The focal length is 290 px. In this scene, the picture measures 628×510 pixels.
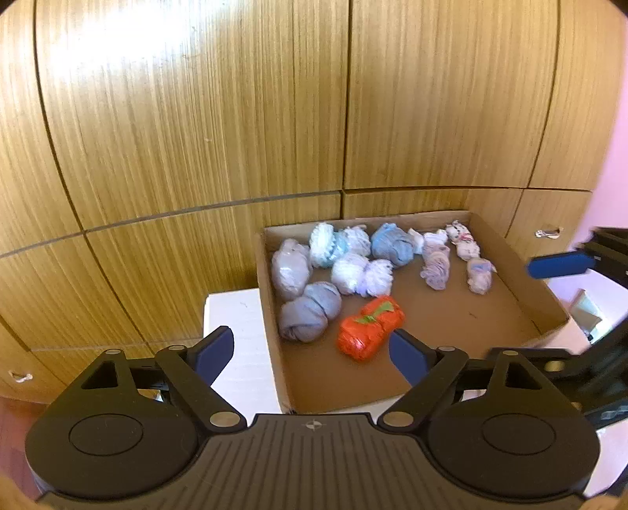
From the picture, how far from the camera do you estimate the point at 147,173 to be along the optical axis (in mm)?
268

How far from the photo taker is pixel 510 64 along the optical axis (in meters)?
0.246

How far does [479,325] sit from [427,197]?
181 mm

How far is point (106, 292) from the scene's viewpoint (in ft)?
1.156

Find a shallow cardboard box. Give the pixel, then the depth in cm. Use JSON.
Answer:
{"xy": [517, 283], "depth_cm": 31.1}

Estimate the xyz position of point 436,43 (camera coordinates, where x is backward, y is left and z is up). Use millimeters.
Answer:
(-230, -131, 239)

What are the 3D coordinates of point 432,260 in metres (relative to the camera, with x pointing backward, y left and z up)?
(-0.323, -0.136, 0.005)

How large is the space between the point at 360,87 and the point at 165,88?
0.636ft

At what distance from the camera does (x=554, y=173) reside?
38.3 centimetres

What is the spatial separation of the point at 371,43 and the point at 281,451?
0.318m

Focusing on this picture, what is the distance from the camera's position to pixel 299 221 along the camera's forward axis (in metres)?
0.355

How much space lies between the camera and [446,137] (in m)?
0.312

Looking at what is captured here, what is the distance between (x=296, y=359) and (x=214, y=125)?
24.1 centimetres

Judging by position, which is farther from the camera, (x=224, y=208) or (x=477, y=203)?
(x=477, y=203)

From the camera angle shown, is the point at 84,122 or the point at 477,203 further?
the point at 477,203

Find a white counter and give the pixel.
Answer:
(239,337)

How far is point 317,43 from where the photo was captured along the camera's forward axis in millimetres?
221

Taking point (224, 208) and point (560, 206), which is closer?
point (224, 208)

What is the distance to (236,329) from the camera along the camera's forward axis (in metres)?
0.291
